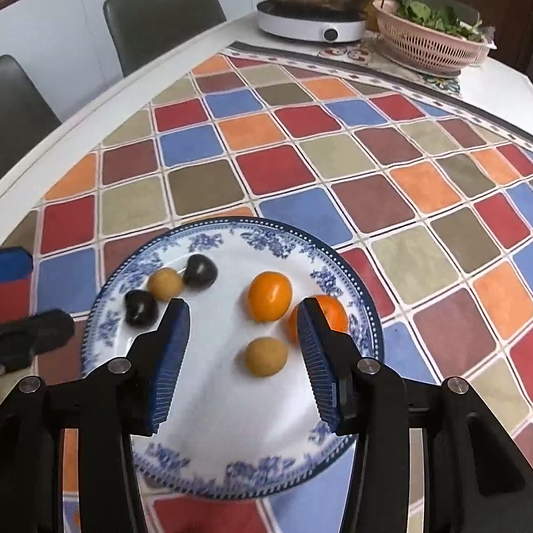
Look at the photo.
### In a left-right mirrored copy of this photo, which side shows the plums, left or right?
right

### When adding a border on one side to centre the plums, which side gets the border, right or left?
left

